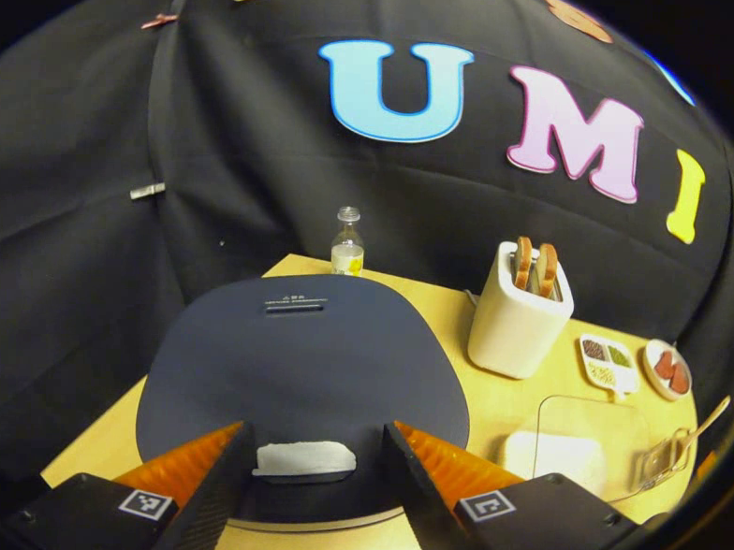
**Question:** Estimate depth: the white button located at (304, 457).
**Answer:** 129 millimetres.

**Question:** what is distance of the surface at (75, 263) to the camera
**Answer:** 467 millimetres.

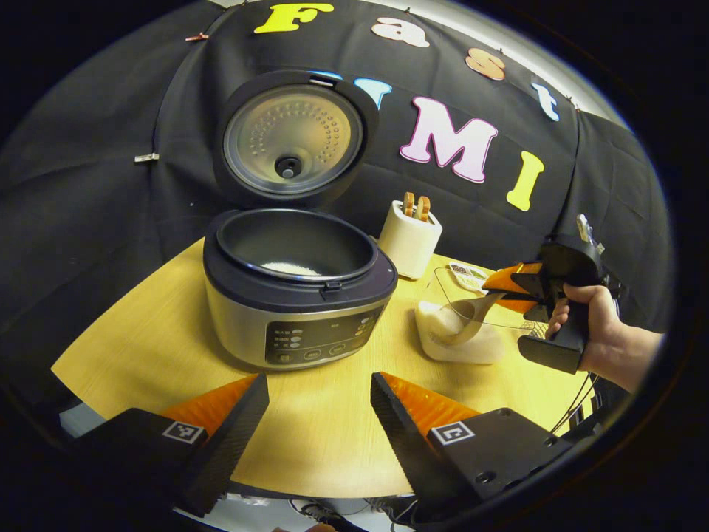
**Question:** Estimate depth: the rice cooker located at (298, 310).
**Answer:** 195 millimetres.

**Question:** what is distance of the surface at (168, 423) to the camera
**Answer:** 52 millimetres.

